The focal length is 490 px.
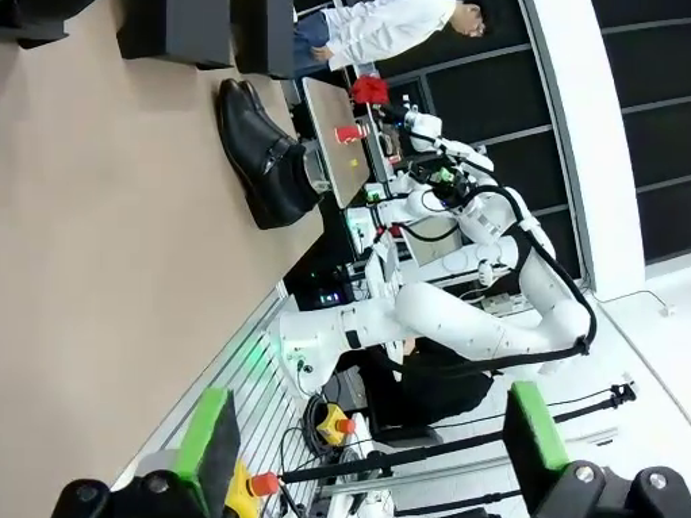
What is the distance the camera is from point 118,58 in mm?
519

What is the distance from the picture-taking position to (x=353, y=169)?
8.235ft

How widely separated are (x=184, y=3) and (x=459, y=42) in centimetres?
394.0

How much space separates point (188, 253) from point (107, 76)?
0.241m

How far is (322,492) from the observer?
1.035 m

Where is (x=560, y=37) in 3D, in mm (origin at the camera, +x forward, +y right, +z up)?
(3471, 1740, 1829)

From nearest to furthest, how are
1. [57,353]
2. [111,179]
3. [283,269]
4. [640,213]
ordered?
[57,353], [111,179], [283,269], [640,213]

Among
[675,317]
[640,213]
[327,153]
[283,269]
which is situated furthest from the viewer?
[640,213]

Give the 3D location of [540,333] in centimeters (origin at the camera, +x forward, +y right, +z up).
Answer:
(101.9, 42.9, -16.5)

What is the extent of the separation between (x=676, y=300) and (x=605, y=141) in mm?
1469

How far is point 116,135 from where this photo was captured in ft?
1.631

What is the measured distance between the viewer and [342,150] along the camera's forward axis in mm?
2389

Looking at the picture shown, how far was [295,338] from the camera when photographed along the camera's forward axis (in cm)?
110.6

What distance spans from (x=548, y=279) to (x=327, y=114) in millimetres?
1497

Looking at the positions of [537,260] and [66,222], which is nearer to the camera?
[66,222]

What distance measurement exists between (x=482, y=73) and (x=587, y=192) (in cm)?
138.8

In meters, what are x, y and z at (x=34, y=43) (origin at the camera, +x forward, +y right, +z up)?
(0.353, -0.285, 0.194)

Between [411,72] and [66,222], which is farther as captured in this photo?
[411,72]

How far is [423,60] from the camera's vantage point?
13.366 feet

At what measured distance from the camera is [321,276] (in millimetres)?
2191

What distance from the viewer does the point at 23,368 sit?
31.0cm

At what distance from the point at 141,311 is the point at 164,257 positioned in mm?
86

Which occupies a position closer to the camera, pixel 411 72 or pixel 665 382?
pixel 665 382
